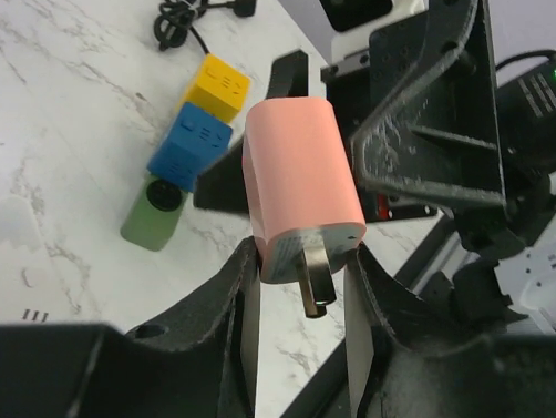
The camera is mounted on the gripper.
Query: Scanning the image like a line of English text, which would you come to first, the green socket block located at (x=152, y=220) or the pink plug?
Result: the green socket block
Query: To bring the camera into contact with one of the pink plug or the green socket block located at (x=152, y=220), which needs more travel?
Result: the green socket block
Query: Considering only the pink plug and the green socket block located at (x=152, y=220), is the green socket block located at (x=152, y=220) in the foreground or the background?
Result: the background
Query: So that the arms' paths don't cross, which object should the right-hand arm in the image handle, the green socket block located at (x=152, y=220) or the pink plug?
Result: the pink plug
